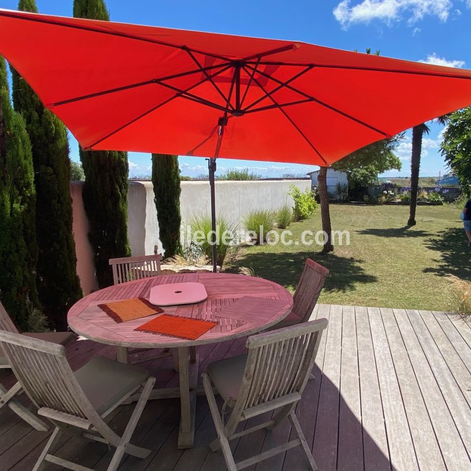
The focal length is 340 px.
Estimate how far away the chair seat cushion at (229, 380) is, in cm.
205.5
